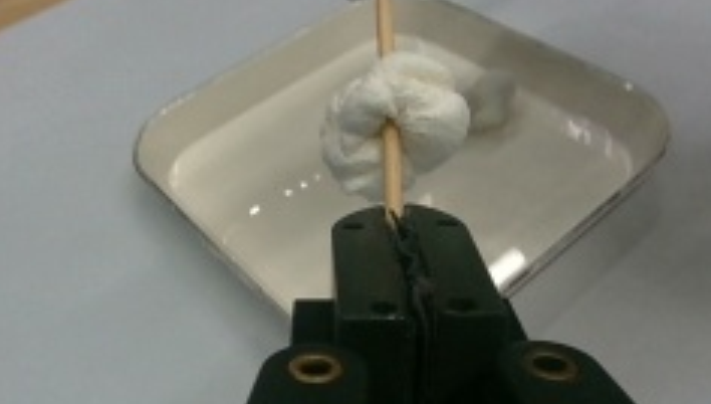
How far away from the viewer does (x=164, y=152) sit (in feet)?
0.835

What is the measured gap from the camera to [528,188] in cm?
23.3

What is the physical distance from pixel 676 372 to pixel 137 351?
16.0 centimetres

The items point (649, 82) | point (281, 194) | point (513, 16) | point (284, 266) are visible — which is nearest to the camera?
point (284, 266)

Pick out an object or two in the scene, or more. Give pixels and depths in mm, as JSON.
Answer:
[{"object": "white tray", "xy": [191, 158], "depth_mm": 262}, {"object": "wooden skewer", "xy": [393, 161], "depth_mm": 133}]

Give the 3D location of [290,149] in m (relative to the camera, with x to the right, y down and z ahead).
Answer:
(-0.026, -0.021, 0.261)

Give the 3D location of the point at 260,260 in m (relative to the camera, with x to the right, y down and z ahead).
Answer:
(-0.033, 0.020, 0.223)

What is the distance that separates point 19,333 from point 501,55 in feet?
0.687

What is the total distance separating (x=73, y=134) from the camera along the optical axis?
0.285m

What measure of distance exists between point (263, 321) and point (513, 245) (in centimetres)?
8.5

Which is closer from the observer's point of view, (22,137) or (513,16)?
(22,137)

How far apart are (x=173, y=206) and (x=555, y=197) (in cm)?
13.2

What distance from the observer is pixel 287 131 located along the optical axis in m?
0.268

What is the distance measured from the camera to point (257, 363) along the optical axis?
0.196 meters

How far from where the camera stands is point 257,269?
220mm

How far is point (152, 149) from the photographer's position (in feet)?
0.818

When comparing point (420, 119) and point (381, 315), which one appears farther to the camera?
point (420, 119)

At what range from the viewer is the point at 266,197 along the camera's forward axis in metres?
0.244
